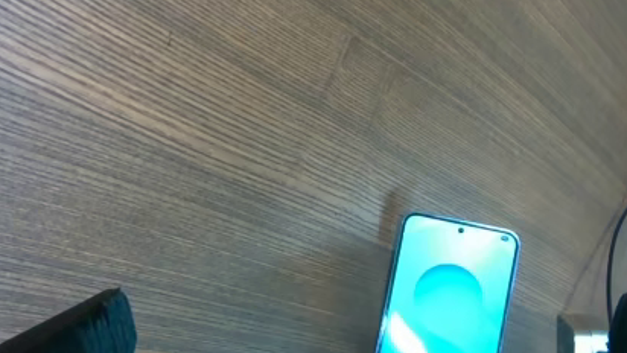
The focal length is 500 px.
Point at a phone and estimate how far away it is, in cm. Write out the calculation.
Location: (455, 256)
Opposite edges: (384, 312), (502, 334)
Span in pixels = sqrt((502 - 384)^2 + (334 - 312)^2) = 120 px
Real span: about 7.0 cm
Distance = focal length * real span / span in pixels = 500 * 7.0 / 120 = 29.2 cm
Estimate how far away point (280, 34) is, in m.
0.256
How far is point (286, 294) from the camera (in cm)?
26.0
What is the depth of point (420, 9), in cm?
31.7
